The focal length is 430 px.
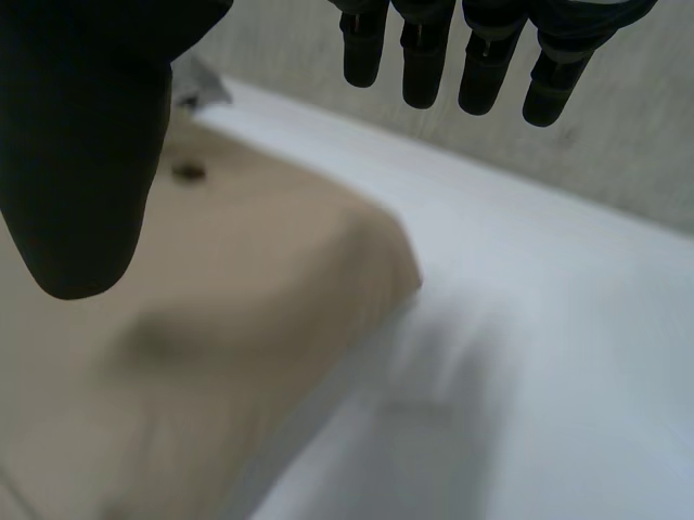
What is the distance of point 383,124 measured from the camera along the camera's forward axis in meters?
0.71

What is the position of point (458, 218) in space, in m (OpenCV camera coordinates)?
(0.114, -0.038, 0.426)

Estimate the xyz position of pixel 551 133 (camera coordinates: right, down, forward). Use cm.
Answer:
(28.7, -16.9, 58.6)

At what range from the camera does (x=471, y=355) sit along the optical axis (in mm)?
247

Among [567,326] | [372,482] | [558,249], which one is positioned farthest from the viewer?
[558,249]

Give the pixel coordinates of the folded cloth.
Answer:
[217,294]

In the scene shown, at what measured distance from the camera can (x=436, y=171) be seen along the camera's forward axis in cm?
56.0

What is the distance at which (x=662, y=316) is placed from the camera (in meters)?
0.33

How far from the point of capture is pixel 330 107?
757 millimetres

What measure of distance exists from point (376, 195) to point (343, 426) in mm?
284

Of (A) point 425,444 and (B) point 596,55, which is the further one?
(B) point 596,55

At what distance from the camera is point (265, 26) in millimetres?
773

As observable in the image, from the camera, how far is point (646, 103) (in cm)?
51.8

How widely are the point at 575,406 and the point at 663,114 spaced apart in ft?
1.53

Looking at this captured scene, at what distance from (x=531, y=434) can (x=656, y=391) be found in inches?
4.11

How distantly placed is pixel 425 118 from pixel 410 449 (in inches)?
22.89

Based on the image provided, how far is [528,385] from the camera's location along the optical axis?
0.769ft

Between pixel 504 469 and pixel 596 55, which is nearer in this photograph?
pixel 504 469
